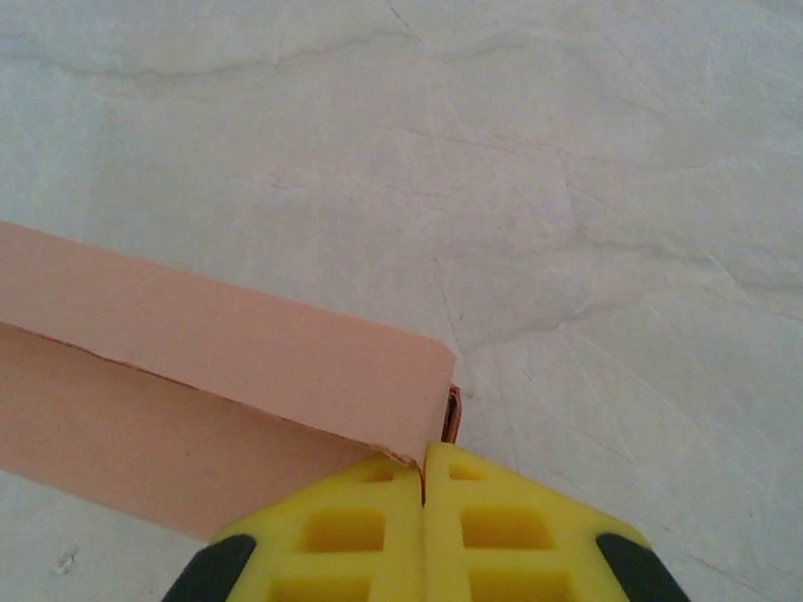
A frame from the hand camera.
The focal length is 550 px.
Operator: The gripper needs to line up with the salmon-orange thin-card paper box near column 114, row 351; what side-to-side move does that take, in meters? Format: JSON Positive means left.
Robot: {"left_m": 0.054}
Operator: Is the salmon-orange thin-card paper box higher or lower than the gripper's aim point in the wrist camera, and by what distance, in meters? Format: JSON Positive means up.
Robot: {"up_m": 0.018}
